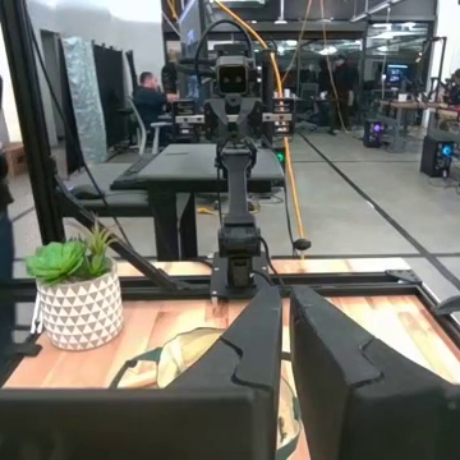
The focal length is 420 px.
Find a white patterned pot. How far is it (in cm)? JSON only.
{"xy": [81, 306], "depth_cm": 65.8}
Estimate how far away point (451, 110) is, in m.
5.060
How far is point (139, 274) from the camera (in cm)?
91.1
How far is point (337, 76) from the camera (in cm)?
630.6
